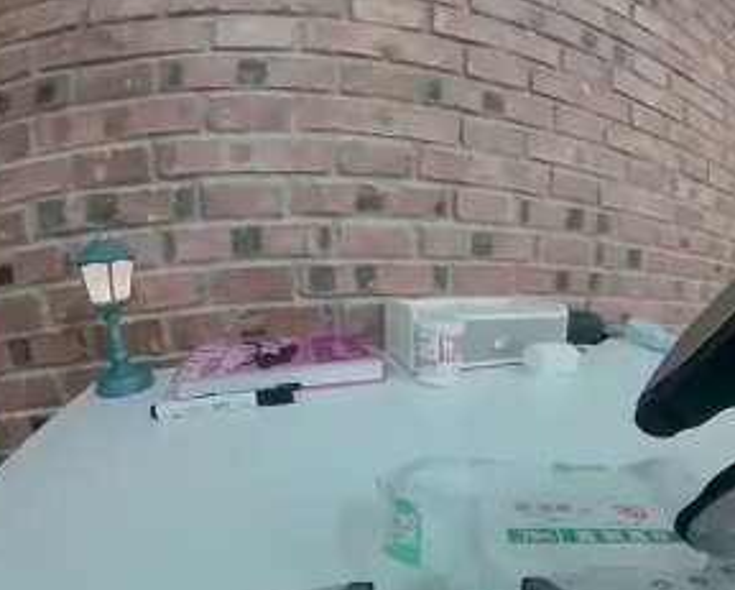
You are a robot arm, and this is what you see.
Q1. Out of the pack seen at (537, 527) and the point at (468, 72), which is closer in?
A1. The pack seen at (537, 527) is nearer the lens.

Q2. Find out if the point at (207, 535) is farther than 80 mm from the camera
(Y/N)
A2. Y

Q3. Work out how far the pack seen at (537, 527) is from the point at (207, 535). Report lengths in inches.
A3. Best guess: 7.3 in.

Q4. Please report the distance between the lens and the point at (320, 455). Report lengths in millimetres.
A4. About 282 mm from the camera.

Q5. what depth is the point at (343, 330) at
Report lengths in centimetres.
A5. Roughly 59.2 cm from the viewpoint.

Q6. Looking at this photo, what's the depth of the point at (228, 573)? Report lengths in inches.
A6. About 6.5 in.

